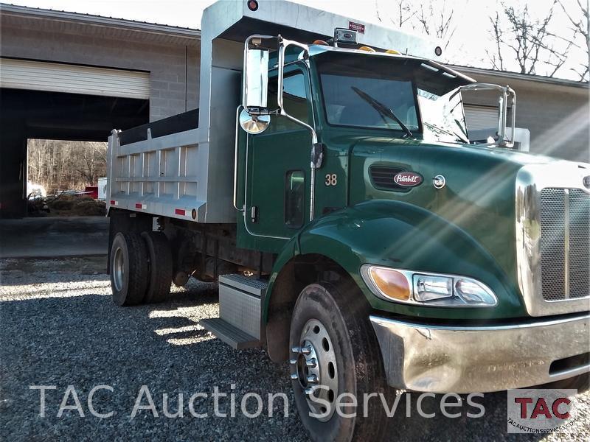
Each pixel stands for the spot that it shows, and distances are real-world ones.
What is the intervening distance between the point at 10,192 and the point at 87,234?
9.92 meters

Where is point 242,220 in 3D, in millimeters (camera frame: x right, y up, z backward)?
(-478, 3, -4691)

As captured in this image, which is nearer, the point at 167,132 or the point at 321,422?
the point at 321,422

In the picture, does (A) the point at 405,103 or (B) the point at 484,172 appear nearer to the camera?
(B) the point at 484,172

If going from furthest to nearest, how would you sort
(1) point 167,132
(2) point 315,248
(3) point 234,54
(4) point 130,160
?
1. (4) point 130,160
2. (1) point 167,132
3. (3) point 234,54
4. (2) point 315,248

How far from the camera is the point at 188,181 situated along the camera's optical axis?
527 cm

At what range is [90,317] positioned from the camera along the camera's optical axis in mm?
6262

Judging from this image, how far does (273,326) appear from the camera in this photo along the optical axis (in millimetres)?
3705

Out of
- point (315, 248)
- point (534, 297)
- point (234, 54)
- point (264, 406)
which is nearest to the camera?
point (534, 297)

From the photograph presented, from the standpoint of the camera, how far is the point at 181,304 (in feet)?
23.3

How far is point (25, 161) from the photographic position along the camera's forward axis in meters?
26.2

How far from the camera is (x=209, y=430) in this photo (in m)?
3.36

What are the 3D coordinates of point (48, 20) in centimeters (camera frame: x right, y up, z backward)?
(-476, 387, -997)

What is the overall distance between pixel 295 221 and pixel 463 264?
1674 millimetres

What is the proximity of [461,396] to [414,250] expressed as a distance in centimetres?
186

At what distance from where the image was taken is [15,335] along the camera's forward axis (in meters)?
5.45

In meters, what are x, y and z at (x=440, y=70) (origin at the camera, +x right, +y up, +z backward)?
(1.17, 1.21, -4.14)

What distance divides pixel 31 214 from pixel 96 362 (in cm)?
2403

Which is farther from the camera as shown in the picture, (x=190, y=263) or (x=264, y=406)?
(x=190, y=263)

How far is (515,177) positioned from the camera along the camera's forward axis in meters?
2.76

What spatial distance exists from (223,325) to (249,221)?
94 centimetres

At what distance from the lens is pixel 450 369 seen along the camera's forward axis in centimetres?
253

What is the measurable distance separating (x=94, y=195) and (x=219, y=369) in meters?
33.1
